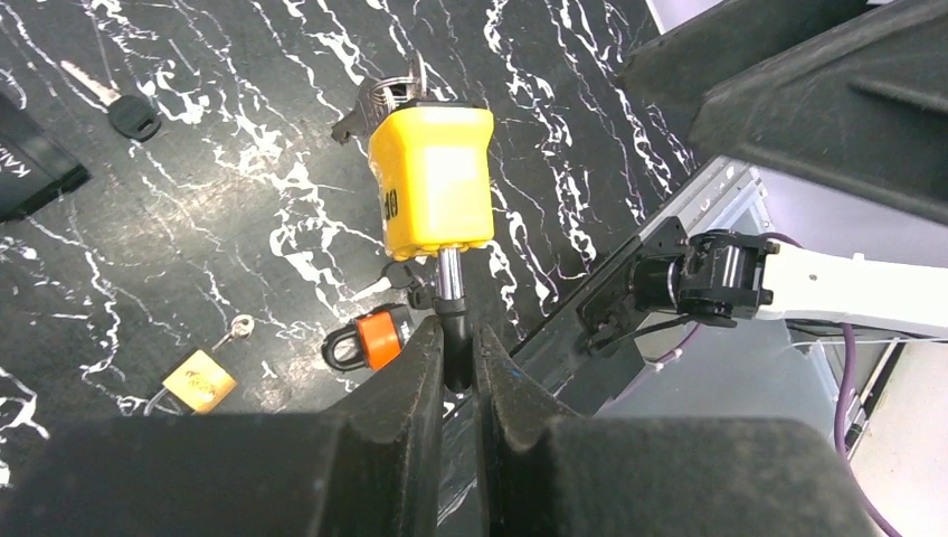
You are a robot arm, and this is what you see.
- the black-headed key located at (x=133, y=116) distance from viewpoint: 323 millimetres
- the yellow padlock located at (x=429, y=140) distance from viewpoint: 119 millimetres
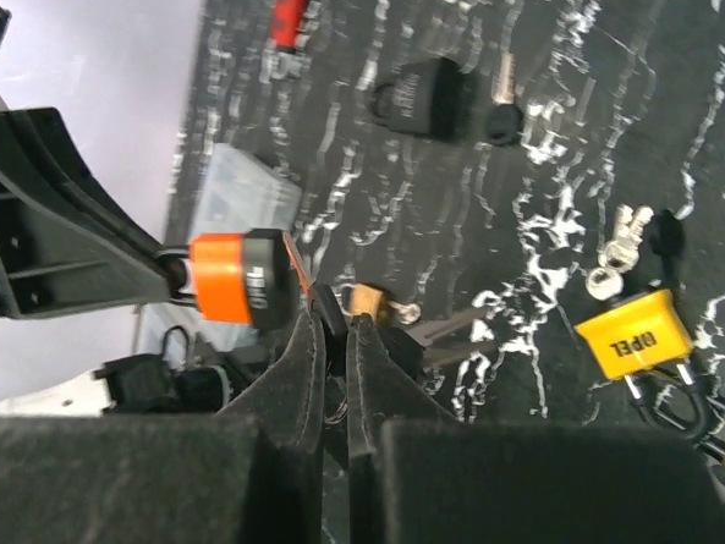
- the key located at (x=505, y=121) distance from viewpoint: 363 millimetres
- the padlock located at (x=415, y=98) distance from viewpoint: 394 millimetres
